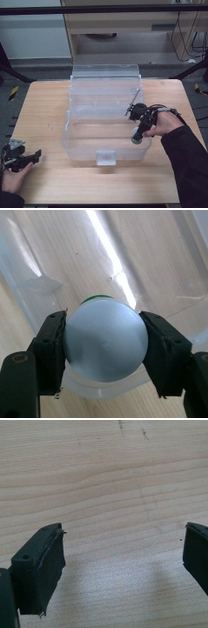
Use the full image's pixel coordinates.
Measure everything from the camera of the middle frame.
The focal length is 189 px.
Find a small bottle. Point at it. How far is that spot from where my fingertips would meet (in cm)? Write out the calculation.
Where the fingertips would meet: pixel (101, 324), depth ≈ 11.2 cm
Small bottle: pixel (103, 338), depth ≈ 8.4 cm
Forward = object depth - fingertip depth = 8.4 - 11.2 = -2.8 cm
Right of the fingertips ≈ -0.1 cm
Down from the fingertips ≈ 0.5 cm
Straight-line distance = √(forward² + right² + down²) = √((-2.8)² + (-0.1)² + 0.5²) = 2.8 cm
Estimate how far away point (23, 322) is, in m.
0.234
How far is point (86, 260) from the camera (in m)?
0.224
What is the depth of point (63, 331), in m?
0.090
